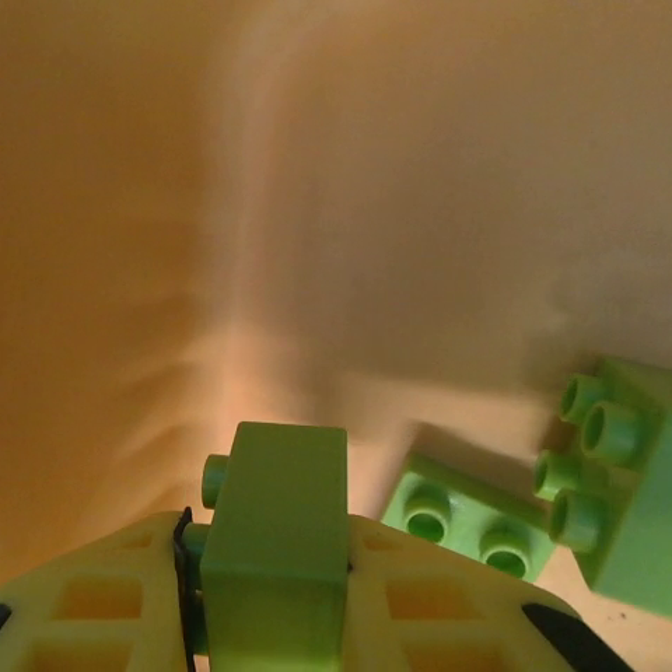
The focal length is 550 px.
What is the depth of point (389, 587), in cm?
6.7
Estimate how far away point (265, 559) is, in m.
0.072
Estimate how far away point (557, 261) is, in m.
0.105
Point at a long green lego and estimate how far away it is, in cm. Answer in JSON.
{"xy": [622, 486], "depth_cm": 8.3}
